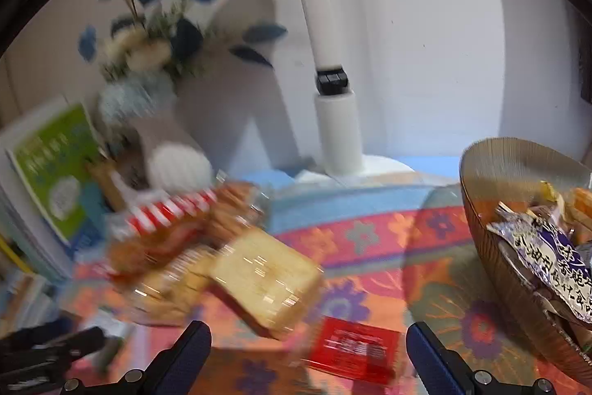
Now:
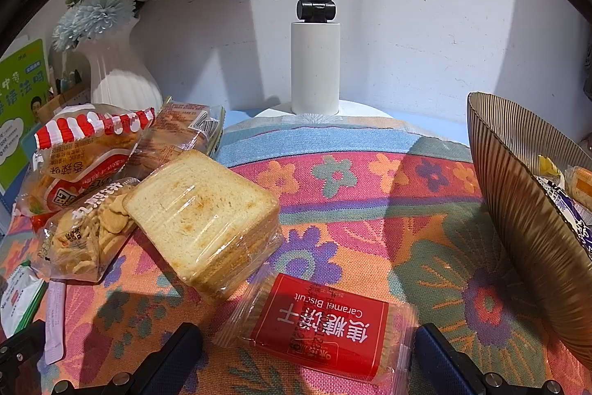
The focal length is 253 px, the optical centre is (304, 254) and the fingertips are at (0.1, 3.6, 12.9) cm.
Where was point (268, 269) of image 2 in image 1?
[318, 313]
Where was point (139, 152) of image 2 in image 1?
[207, 223]
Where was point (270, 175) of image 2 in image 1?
[313, 240]
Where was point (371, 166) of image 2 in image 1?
[390, 226]
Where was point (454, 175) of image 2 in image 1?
[460, 220]
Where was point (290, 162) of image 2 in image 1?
[327, 228]
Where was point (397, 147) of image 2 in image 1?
[411, 204]
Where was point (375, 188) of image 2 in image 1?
[394, 244]
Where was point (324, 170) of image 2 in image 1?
[354, 233]
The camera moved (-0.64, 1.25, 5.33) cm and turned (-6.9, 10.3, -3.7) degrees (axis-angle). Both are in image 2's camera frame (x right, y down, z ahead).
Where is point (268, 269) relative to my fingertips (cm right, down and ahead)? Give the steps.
Match in image 1: (318, 313)
Lens distortion: too large to triangulate
Depth ≈ 12.5 cm
Right of the camera = (x - centre x) × depth / focal length = (268 - 304) × 12.5 / 253 = -1.8 cm
Down from the camera = (y - centre y) × depth / focal length = (269 - 254) × 12.5 / 253 = 0.7 cm
From the fingertips = (right, down, depth) - fingertips = (-1.8, 0.7, 12.5) - (0.1, 3.6, 12.9) = (-1.9, -2.9, -0.4) cm
Between the fingers? no
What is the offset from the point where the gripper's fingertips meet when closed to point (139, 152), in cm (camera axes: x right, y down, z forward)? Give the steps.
Match in image 1: (207, 223)
Lens distortion: too large to triangulate
Depth ≈ 14.2 cm
Right of the camera ≈ -11.8 cm
Down from the camera ≈ -7.3 cm
From the fingertips = (right, down, depth) - fingertips = (-11.8, -7.3, 14.2) - (0.1, 3.6, 12.9) = (-11.9, -10.9, 1.3) cm
Between the fingers? no
